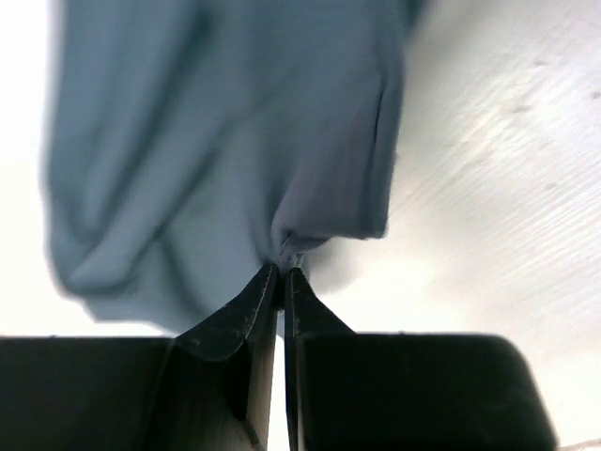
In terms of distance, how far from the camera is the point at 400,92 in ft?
0.498

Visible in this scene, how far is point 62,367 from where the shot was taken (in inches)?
1.26

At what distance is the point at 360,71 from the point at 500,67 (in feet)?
0.180

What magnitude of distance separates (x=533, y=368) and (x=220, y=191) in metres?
0.215

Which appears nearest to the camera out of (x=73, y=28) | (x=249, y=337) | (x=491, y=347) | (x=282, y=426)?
(x=491, y=347)

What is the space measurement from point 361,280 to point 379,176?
0.247 feet

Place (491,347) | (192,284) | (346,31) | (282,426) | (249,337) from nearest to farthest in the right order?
(491,347), (249,337), (346,31), (192,284), (282,426)

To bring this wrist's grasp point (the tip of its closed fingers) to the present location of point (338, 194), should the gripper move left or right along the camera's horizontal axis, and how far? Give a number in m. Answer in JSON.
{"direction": "right", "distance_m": 0.025}

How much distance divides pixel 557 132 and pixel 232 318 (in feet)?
0.496

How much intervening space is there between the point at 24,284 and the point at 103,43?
0.863 feet

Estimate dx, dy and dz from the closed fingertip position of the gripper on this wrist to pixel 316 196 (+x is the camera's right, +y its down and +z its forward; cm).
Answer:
(1.5, -3.3, 2.6)

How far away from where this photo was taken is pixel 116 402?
1.19 inches

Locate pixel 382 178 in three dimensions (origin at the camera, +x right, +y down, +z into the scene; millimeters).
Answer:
(40, -24, 172)

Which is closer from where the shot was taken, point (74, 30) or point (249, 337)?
point (249, 337)

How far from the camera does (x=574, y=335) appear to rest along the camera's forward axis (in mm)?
202

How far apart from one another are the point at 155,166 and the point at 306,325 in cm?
14.8

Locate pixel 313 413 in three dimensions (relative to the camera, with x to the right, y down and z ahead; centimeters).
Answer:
(0.1, 1.5, 3.0)

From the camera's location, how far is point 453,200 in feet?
0.587

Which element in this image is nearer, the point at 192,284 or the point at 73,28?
the point at 73,28

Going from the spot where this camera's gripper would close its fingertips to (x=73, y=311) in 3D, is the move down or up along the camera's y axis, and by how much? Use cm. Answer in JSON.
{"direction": "down", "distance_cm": 5.6}

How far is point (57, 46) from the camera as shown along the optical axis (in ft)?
0.595

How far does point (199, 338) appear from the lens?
76 millimetres

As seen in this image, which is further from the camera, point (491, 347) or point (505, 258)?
point (505, 258)

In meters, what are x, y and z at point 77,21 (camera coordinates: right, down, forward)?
(-0.101, -0.097, 0.167)

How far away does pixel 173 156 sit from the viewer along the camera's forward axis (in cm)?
19.0

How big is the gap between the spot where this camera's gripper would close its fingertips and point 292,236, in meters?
0.036

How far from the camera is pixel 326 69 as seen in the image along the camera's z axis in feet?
0.504
